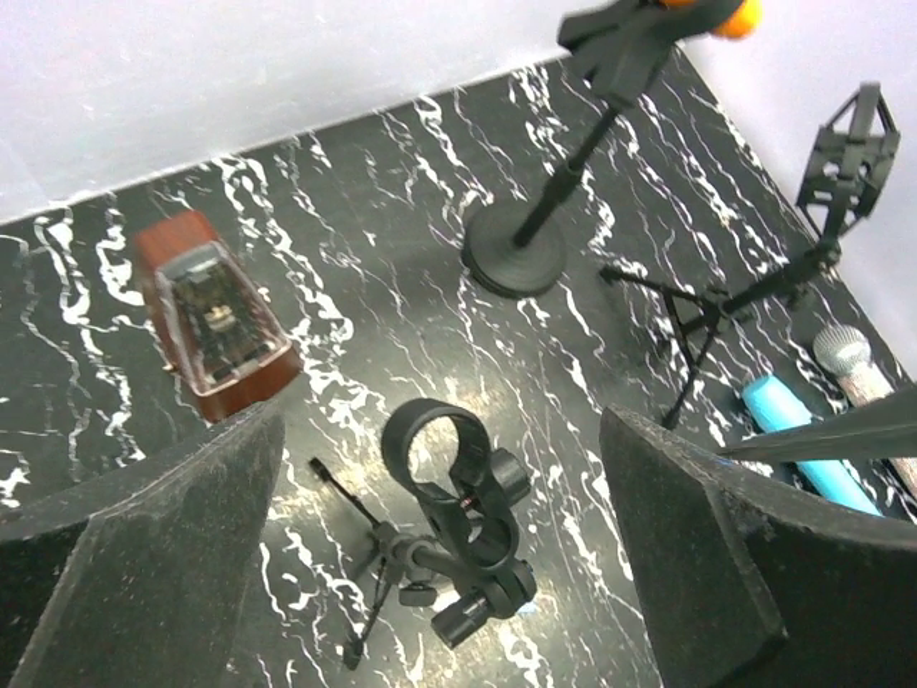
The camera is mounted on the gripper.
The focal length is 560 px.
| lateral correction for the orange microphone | right |
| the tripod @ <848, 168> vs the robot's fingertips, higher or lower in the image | higher |
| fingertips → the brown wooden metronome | 10.7 in |
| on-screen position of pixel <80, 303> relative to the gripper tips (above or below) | above |
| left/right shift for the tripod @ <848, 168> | 9.0 in right |
